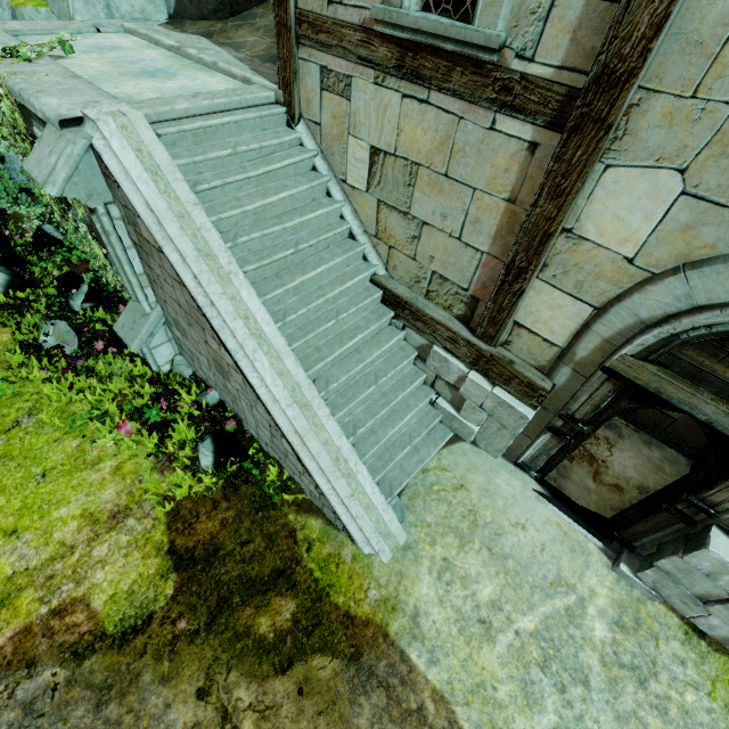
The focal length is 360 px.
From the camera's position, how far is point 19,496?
4.88 metres

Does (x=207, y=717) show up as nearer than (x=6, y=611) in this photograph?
Yes

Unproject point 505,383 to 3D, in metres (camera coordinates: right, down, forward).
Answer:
(1.87, 0.25, 4.85)

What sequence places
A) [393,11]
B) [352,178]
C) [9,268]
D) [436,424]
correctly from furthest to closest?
[9,268], [436,424], [352,178], [393,11]

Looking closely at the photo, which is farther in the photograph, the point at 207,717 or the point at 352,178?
the point at 352,178

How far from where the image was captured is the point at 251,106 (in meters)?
5.05

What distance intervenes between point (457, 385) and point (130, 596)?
494cm

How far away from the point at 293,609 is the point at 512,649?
8.66ft

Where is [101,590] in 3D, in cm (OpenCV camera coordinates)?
(-312, 269, 433)

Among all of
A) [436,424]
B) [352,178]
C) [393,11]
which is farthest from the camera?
[436,424]

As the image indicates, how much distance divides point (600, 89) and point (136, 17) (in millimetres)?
9637

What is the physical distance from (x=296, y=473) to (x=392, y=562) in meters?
1.73

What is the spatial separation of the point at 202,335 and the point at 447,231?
339 centimetres

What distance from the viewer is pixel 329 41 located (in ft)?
14.0

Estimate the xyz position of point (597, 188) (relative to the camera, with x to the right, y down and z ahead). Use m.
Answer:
(2.08, -1.57, 3.25)

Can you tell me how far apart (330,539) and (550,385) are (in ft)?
11.4

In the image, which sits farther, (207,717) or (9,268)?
(9,268)

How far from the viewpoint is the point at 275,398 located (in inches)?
173

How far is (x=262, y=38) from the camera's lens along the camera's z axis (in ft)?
21.8

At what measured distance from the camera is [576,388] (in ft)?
14.3

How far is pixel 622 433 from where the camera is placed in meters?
6.16

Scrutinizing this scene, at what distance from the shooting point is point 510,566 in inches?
193

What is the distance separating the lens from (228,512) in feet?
16.5
